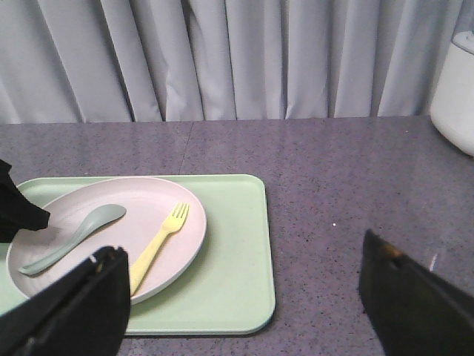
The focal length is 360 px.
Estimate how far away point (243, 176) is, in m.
0.56
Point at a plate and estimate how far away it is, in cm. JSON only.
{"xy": [149, 198], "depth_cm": 51.9}
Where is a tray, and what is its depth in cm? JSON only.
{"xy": [223, 296], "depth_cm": 38.8}
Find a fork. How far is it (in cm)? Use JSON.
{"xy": [173, 222], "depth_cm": 47.6}
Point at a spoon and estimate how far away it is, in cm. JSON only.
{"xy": [107, 213], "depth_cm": 48.7}
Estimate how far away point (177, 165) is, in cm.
62.1
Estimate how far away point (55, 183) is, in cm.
57.6
